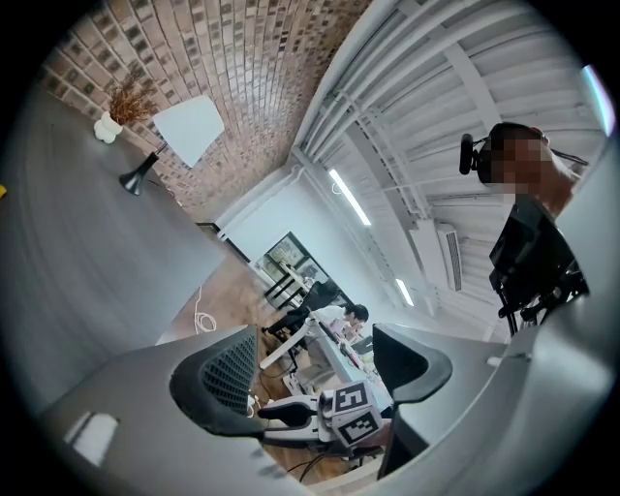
1. The surface at 231,178 is less than 4 m from camera, true? Write 1 for yes and 0 for no.
1
2. Straight-line distance, the surface at 420,150 to the surface at 327,157? Tell me briefly.
Between the surface at 420,150 and the surface at 327,157, the distance is 1.89 m.
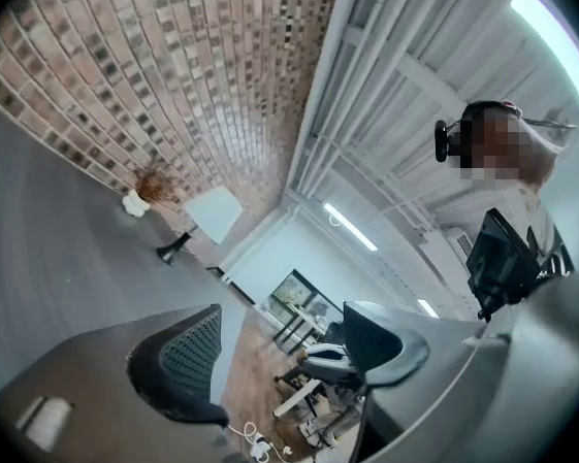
3. The surface at 320,149 is less than 5 m from camera, true? Write 1 for yes and 0 for no.
1
4. Straight-line distance, the surface at 280,240 to the surface at 269,203? Tell me briefly.
Between the surface at 280,240 and the surface at 269,203, the distance is 0.98 m.
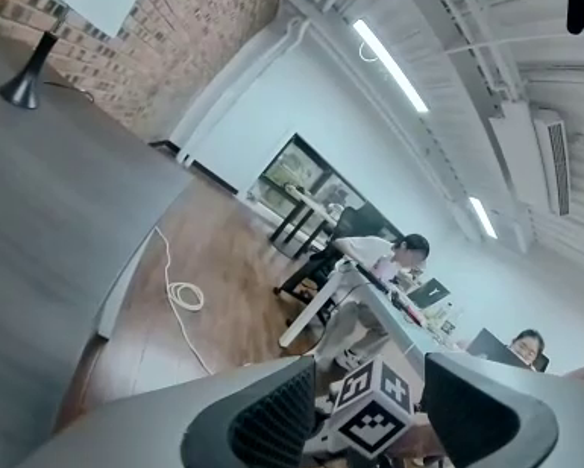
5. The surface at 287,321 is less than 1 m from camera, true? Write 1 for yes and 0 for no.
0
6. Straight-line distance, the surface at 181,298 to the surface at 270,401? Tell me briefly.
Between the surface at 181,298 and the surface at 270,401, the distance is 1.44 m.
